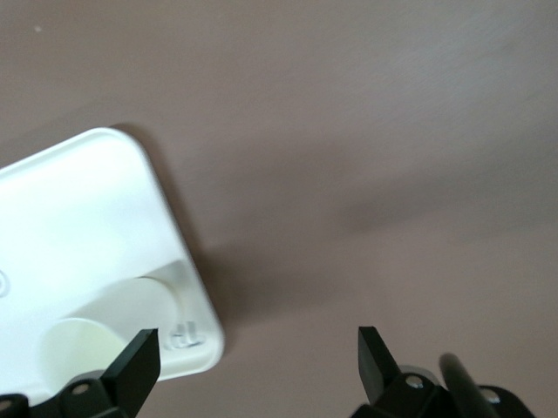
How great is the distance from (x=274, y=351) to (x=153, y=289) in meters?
0.12

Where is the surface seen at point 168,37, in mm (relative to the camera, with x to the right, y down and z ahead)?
(-81, -125, 241)

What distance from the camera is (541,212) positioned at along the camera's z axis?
230mm

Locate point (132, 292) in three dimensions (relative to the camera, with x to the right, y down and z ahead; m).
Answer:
(-0.123, 0.068, 0.278)

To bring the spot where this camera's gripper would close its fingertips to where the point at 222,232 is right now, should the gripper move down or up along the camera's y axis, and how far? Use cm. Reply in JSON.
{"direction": "up", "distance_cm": 4.2}

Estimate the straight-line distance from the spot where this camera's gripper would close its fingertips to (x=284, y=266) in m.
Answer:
0.11

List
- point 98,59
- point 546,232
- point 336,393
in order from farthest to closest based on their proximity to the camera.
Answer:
point 336,393, point 98,59, point 546,232

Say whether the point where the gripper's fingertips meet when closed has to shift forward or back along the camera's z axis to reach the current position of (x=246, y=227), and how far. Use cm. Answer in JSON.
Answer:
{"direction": "forward", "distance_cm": 10.3}

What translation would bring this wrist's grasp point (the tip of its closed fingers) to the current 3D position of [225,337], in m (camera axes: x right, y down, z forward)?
(-0.038, 0.051, 0.130)

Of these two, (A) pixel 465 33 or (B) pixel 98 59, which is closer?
(A) pixel 465 33

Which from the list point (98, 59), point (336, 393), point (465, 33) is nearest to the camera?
point (465, 33)

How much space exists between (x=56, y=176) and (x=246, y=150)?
16.2 centimetres

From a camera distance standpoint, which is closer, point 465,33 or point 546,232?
point 465,33

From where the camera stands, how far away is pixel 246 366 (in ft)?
0.98

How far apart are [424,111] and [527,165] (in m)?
0.08

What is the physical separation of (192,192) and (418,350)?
220 mm

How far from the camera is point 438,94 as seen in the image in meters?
0.22

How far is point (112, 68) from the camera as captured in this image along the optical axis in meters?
0.25

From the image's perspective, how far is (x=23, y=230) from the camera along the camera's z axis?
293mm

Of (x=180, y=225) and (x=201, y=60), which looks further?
(x=180, y=225)

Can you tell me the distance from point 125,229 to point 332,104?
0.19 meters

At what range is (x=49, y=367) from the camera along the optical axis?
0.804 ft

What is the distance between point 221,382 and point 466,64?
1.047 feet

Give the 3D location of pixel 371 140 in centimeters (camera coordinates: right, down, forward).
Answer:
(6.4, -4.9, 23.6)

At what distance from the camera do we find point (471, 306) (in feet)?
0.83

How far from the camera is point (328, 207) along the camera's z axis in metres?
0.25

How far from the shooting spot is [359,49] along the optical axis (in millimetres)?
224
